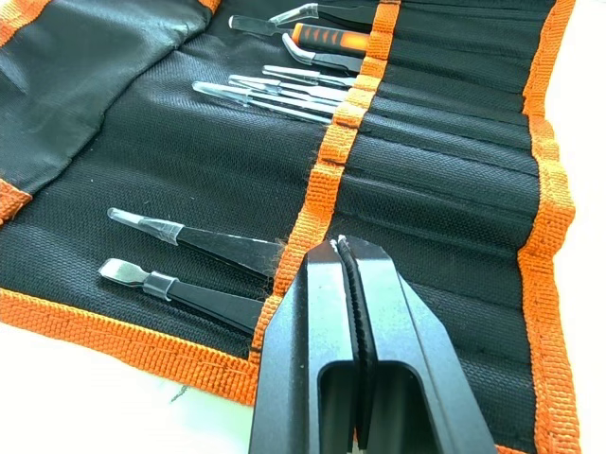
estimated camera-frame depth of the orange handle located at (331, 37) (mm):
163
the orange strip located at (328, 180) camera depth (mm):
115
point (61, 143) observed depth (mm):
122
